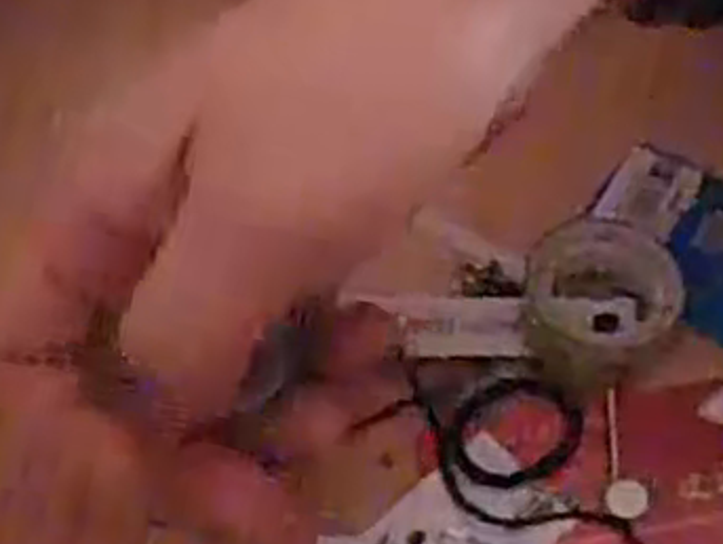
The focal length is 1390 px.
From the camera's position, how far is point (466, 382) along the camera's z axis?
1.041 feet

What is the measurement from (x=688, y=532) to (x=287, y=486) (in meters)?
0.089

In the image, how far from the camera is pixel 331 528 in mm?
304

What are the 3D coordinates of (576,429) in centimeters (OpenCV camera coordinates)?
(4.9, 3.6, 31.1)

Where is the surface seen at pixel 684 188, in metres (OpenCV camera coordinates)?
(0.081, -0.021, 0.342)

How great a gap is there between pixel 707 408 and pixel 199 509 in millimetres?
117

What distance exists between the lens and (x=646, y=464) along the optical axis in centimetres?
30.6

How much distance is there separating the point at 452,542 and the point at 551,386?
0.145 ft

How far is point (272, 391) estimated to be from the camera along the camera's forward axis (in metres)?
0.314

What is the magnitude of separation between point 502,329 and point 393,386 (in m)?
0.030

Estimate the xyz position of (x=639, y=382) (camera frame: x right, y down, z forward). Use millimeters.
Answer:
(64, 26, 316)

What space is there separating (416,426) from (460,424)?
0.033ft

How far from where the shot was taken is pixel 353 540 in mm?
301

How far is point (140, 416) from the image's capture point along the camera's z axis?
1.023ft

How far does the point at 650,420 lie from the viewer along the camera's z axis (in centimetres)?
31.1

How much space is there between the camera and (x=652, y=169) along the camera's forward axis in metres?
0.346

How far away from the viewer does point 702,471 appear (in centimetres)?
30.5

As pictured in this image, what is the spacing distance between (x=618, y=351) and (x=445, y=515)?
0.185ft
